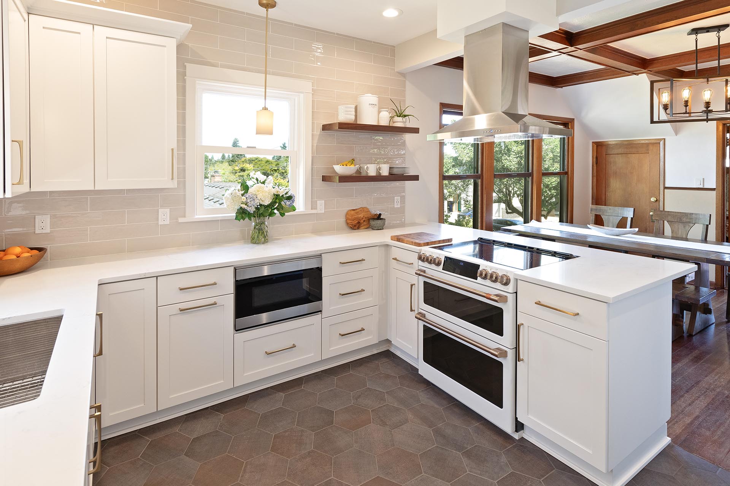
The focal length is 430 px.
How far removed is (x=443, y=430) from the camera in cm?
238

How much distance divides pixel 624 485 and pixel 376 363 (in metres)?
1.71

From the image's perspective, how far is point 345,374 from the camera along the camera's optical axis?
3049 millimetres

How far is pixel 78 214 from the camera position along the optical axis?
2.61 m

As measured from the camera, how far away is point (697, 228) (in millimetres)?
5156

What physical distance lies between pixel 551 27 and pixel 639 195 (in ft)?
13.4

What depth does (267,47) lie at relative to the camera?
3195 millimetres

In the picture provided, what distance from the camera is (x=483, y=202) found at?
460 centimetres

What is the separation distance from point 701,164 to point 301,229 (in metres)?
4.91

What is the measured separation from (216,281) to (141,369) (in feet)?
1.98

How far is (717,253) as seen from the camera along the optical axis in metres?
3.27

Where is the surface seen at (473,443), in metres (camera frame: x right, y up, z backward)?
(0.58, -1.07, -2.27)

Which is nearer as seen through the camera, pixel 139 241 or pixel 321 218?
pixel 139 241

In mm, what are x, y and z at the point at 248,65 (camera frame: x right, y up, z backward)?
(-855, 1306, -3131)

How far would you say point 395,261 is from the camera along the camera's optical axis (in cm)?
319

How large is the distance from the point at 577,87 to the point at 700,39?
62.2 inches

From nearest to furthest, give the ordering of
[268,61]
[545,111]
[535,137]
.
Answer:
[535,137]
[268,61]
[545,111]

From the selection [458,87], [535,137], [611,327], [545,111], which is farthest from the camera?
[545,111]

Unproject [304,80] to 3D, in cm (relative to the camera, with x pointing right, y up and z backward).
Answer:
(-48, 129, -339)

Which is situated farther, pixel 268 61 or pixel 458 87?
pixel 458 87

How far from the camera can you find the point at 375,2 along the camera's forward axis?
2.90m

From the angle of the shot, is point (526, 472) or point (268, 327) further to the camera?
point (268, 327)

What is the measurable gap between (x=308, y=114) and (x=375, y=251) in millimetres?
1244
